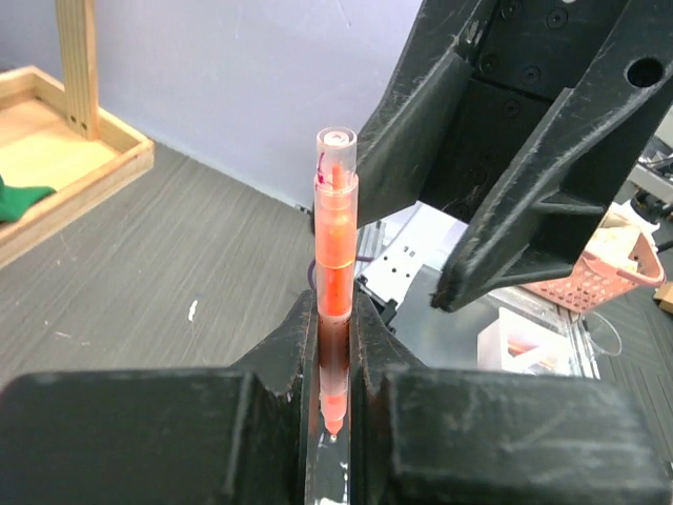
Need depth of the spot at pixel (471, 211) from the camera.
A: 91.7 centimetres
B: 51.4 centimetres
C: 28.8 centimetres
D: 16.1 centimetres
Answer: D: 16.1 centimetres
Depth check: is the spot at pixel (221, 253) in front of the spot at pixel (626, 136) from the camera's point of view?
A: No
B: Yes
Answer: A: No
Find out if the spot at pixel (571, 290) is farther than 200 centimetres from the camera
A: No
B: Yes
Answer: A: No
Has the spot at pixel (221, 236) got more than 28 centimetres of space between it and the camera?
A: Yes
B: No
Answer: A: Yes
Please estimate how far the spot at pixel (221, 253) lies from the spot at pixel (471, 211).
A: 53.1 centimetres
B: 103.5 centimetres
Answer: A: 53.1 centimetres
